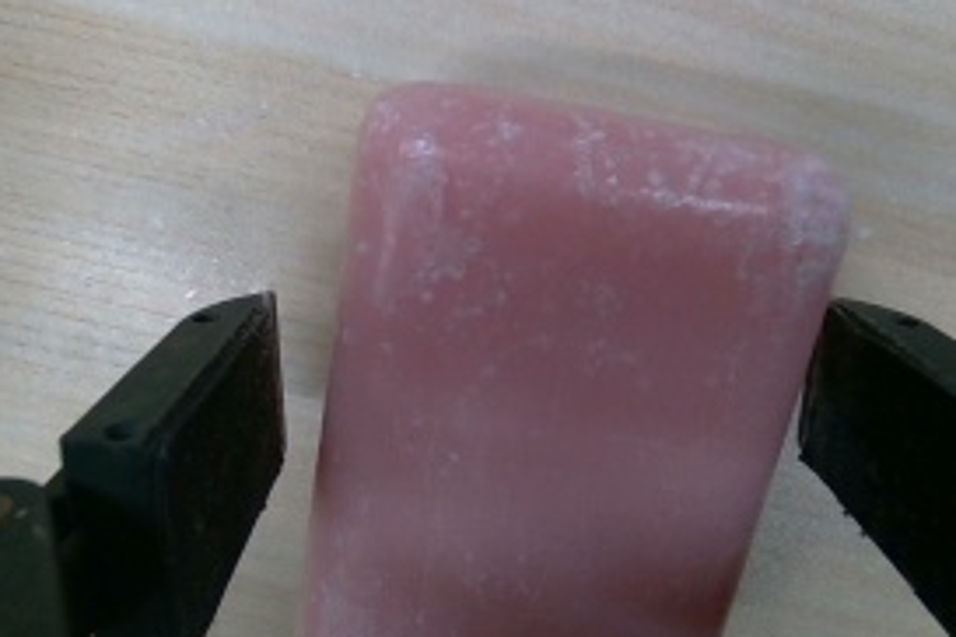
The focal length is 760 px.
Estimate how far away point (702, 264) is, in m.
0.079
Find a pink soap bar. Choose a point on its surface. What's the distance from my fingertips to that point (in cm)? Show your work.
Where the fingertips would meet: pixel (534, 352), depth ≈ 11.2 cm
Pink soap bar: pixel (597, 250), depth ≈ 7.8 cm
Ahead = object depth - fingertip depth = 7.8 - 11.2 = -3.4 cm
Right of the fingertips ≈ 0.4 cm
Down from the fingertips ≈ -1.3 cm
Total distance = √(ahead² + right² + down²) = √((-3.4)² + 0.4² + (-1.3)²) = 3.7 cm
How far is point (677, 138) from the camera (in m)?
0.071
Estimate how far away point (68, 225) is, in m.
0.109
